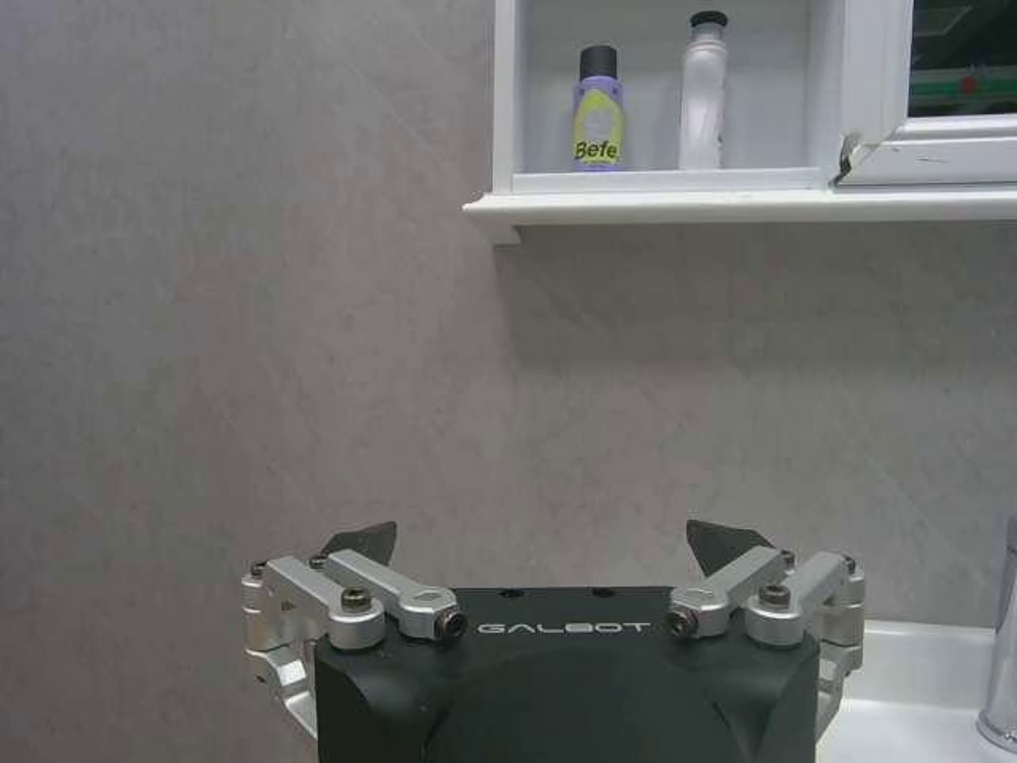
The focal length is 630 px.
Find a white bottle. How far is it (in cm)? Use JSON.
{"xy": [704, 67], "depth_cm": 53.5}
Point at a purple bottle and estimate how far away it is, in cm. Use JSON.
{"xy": [598, 112], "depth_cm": 54.7}
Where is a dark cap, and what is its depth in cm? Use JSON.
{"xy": [598, 62], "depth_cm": 55.1}
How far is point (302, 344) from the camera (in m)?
0.672
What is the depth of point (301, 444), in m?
0.679
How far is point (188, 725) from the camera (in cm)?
71.7
